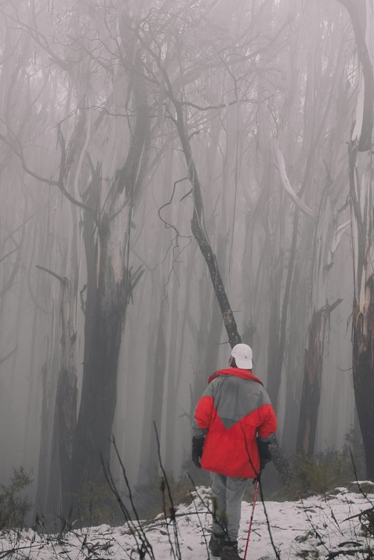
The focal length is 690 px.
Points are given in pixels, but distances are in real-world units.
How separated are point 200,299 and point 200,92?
328 inches

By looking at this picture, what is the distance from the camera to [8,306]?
118 feet

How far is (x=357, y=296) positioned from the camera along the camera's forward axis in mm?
10238

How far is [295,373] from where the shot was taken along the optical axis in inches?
864

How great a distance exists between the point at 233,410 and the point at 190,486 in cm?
715

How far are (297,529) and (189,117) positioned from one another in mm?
8424

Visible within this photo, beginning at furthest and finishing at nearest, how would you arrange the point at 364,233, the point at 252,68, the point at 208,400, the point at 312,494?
the point at 252,68 → the point at 364,233 → the point at 312,494 → the point at 208,400

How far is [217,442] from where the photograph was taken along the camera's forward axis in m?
5.22

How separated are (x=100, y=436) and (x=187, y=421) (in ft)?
67.2

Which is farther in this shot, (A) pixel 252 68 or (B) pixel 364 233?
(A) pixel 252 68

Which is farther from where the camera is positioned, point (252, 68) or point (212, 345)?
point (212, 345)

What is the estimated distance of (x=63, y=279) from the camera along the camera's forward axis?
1286 cm

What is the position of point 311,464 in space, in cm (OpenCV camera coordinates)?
(194, 278, 1109)

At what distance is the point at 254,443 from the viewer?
17.0ft

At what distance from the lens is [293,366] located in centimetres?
2180

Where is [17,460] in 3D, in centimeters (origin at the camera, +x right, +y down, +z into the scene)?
(-691, 726, 3028)

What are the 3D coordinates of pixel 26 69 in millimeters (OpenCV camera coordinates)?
(-4295, -5630, 17928)

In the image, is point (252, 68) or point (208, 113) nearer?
point (252, 68)

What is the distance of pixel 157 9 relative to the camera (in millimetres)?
10775

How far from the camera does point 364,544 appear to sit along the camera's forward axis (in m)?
4.55

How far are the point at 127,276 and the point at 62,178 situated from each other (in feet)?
6.48

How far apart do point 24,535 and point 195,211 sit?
4861 mm

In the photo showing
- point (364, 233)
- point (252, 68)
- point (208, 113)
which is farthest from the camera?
point (208, 113)
